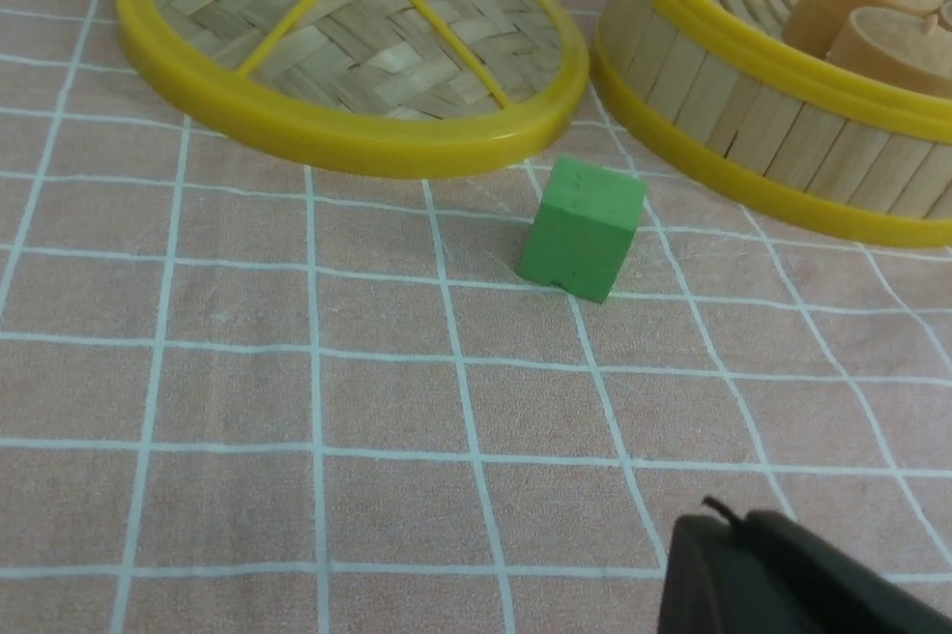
> What is the distance between the green cube seen at (589, 218) and the round steamer basket seen at (851, 156), measured point to point?
about 137mm
> Is the green cube's width bigger than 50mm?
nope
> How far is the round steamer basket seen at (851, 156) from where the picture was taken?
about 357mm
